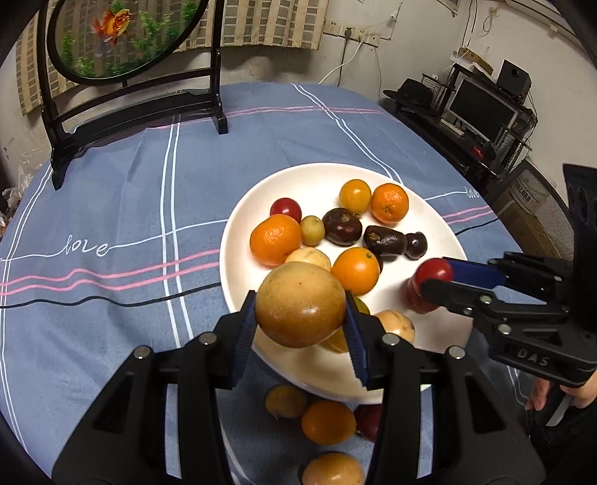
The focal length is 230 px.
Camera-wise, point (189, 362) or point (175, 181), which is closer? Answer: It's point (189, 362).
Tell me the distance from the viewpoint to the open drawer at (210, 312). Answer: No open drawer in view, so I can't say.
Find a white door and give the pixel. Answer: I can't answer that: there isn't a white door in the photo.
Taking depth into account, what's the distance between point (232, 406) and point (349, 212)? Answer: Around 208 millimeters, point to point.
